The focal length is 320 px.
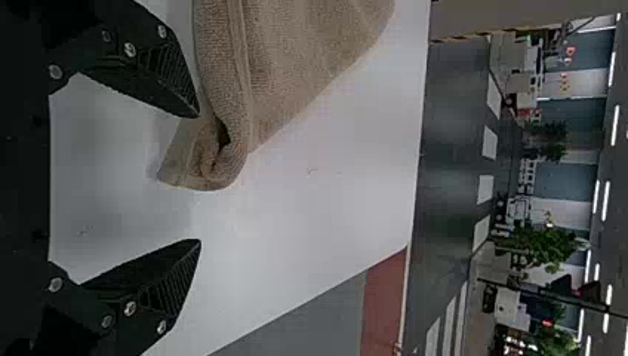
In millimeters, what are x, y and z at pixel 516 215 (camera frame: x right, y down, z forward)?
(5017, 995, 8116)

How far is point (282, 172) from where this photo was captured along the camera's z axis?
293 mm

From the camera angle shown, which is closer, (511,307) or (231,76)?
(231,76)

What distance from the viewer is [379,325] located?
106.25 inches

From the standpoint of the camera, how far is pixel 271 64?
0.242 m

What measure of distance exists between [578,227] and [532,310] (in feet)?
13.074

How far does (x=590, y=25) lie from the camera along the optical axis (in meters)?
9.610

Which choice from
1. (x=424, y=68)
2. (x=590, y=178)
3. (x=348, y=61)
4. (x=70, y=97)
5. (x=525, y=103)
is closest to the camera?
(x=70, y=97)

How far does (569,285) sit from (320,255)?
647.4 centimetres

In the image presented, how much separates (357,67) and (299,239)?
216mm

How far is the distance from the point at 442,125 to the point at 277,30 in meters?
3.751

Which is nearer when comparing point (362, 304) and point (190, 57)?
point (190, 57)

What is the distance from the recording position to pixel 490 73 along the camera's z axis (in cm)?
601.7

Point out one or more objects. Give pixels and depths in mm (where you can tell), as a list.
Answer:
- flat red floor band [384,304]
- smooth white tabletop [319,200]: 343 mm

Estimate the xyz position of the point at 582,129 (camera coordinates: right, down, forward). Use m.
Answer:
(8.605, -1.526, 10.379)

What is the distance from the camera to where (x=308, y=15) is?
286 millimetres

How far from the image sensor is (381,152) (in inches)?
17.96

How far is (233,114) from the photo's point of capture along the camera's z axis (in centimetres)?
21.6
